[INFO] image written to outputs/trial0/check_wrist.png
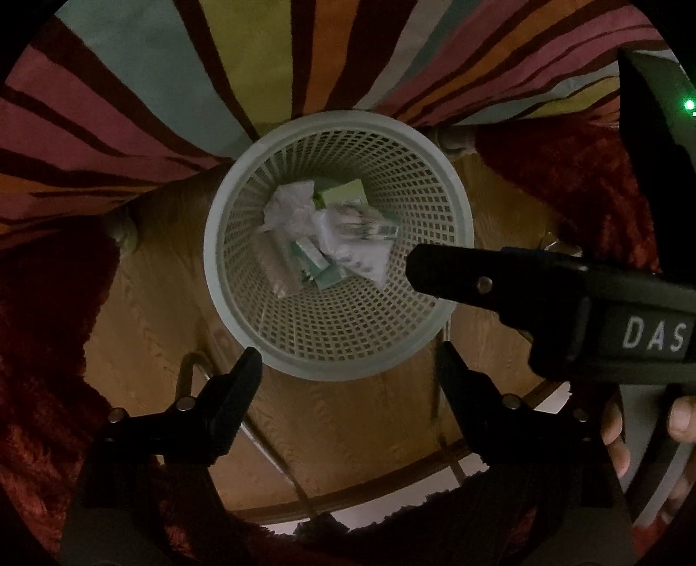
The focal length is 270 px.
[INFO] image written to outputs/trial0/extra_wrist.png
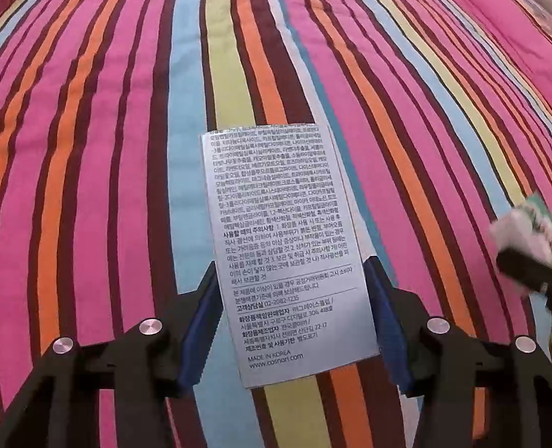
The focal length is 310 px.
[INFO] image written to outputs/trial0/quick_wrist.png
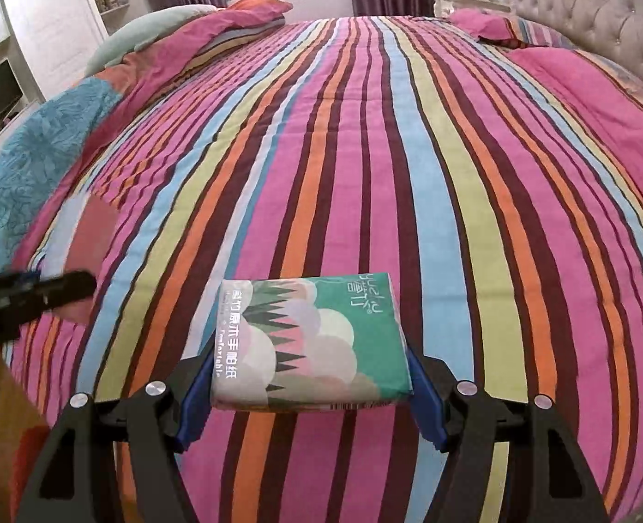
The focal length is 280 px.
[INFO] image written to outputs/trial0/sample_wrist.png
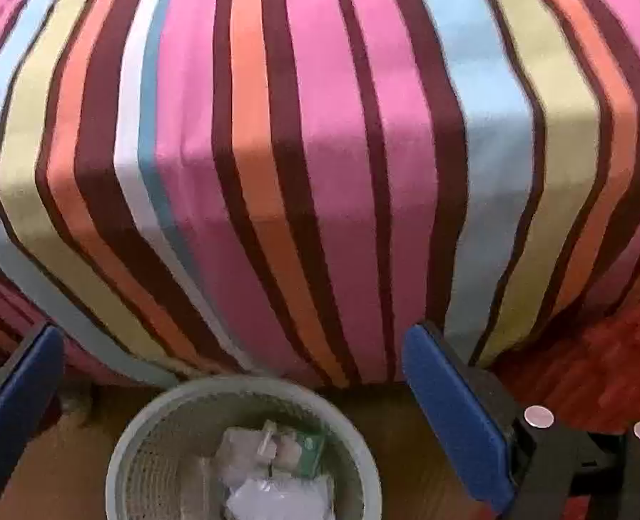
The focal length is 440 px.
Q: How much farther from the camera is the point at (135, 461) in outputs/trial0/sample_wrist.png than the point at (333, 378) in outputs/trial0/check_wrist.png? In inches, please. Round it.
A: 5 inches
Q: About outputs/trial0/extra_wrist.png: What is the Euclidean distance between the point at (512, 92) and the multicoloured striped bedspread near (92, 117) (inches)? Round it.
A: approximately 21 inches
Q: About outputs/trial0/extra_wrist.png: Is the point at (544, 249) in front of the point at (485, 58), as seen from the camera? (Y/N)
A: Y
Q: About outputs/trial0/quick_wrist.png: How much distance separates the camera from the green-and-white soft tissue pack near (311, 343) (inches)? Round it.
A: approximately 4 inches
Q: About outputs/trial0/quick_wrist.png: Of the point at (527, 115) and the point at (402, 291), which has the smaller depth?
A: the point at (402, 291)
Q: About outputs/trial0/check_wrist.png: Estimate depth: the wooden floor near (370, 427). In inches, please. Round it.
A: approximately 24 inches
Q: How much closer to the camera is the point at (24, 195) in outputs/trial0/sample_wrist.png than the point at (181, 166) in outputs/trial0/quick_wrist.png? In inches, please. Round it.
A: 5 inches
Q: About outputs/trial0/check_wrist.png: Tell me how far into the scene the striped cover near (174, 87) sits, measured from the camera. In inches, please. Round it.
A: approximately 3 inches
